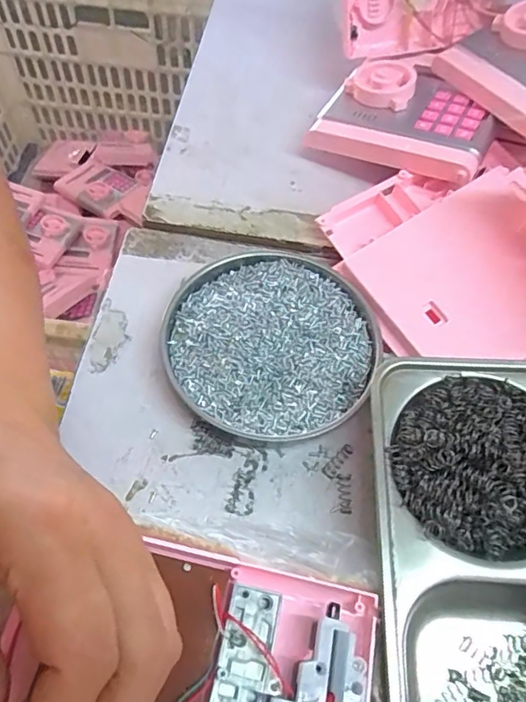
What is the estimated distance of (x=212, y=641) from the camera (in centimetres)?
24.0

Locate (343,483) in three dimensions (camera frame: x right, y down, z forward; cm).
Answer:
(4.8, 7.9, 32.0)

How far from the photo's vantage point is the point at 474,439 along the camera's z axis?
28.2 cm

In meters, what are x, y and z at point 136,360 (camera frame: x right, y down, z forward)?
(-0.084, 0.006, 0.351)

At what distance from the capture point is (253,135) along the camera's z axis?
1.523 ft

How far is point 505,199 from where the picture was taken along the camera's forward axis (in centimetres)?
37.7

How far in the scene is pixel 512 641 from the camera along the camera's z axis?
27.1 centimetres

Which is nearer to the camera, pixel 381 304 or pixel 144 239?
pixel 381 304

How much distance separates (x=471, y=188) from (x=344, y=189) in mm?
97

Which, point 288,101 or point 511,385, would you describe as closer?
point 511,385

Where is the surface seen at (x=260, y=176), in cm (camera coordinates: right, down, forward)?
(-0.3, -14.2, 43.8)

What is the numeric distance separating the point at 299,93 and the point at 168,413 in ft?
1.10

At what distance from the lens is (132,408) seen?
1.097 feet

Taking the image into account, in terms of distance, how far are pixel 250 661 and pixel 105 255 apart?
3.106ft

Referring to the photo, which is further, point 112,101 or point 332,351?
point 112,101

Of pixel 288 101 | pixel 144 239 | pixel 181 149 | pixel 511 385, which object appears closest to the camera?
pixel 511 385

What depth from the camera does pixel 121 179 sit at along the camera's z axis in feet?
3.96

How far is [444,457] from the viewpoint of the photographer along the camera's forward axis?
0.28m

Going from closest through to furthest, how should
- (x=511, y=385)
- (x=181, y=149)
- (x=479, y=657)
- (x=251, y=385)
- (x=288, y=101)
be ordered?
(x=479, y=657) < (x=511, y=385) < (x=251, y=385) < (x=181, y=149) < (x=288, y=101)

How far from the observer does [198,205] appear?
0.41 meters

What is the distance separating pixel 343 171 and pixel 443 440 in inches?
9.84

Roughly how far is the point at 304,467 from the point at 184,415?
8.0 cm

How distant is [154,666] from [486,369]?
9.19 inches
